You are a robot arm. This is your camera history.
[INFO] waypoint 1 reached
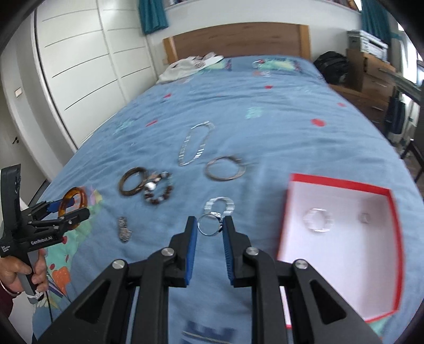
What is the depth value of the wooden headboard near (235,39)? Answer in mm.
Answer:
Somewhere near 1164 millimetres.
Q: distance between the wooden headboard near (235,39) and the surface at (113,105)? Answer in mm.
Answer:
The distance is about 1338 millimetres.
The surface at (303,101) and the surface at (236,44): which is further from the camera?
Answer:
The surface at (236,44), by depth.
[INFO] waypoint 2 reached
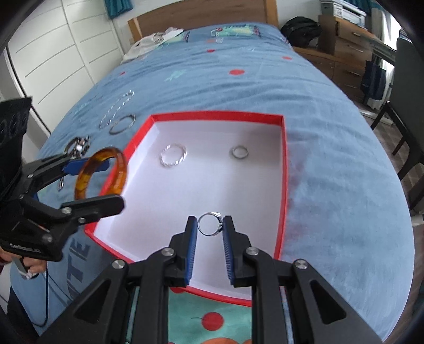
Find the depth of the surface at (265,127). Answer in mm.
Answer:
I'd say 198 millimetres.
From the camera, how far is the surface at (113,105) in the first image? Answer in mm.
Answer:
Roughly 1196 millimetres from the viewpoint.
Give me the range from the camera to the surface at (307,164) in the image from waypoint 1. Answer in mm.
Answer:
It's 274 millimetres away.
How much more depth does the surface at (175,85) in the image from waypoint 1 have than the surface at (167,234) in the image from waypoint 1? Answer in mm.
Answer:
Roughly 746 millimetres farther from the camera.
